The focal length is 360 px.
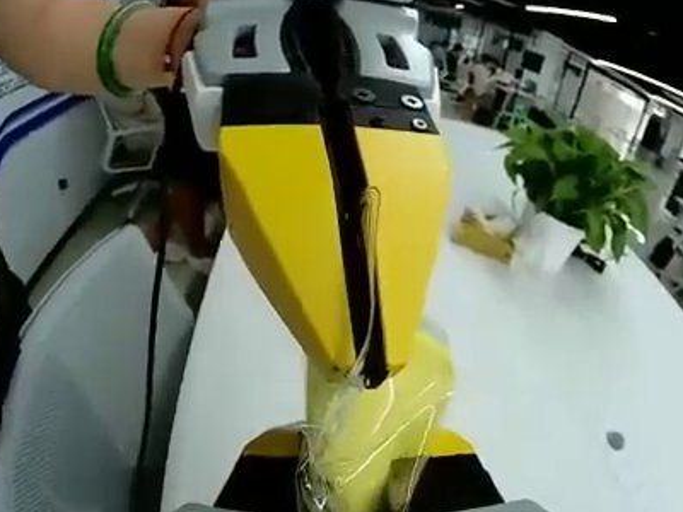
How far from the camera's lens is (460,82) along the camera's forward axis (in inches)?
198.20

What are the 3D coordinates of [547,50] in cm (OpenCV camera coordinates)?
(326.6, -336.5, 442.3)

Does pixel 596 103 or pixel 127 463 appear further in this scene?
pixel 596 103

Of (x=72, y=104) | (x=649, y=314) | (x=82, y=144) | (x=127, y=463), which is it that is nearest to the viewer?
(x=127, y=463)

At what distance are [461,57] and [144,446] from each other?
245.92 inches

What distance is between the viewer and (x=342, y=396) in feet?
0.251

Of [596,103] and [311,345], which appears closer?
[311,345]

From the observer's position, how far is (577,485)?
0.316m

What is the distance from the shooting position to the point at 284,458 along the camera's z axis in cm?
7.7

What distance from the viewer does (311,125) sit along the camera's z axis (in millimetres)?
102

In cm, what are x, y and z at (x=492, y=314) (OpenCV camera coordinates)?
(25.6, 10.0, 56.9)

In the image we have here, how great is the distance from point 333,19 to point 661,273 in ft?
13.099

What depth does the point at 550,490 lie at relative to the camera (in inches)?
12.38

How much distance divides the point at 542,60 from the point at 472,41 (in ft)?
3.928

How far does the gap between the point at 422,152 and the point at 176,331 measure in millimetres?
429

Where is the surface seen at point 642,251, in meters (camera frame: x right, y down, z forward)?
(3.270, -0.067, 2.913)

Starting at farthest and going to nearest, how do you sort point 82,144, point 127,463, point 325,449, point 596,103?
point 596,103 > point 82,144 > point 127,463 > point 325,449

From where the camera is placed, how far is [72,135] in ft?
5.048

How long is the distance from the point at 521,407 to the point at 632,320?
18.04 inches

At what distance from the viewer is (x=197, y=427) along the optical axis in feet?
1.128

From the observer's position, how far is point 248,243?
9.6 cm

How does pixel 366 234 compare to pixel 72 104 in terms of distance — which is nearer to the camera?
pixel 366 234

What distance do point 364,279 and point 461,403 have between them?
1.334 feet
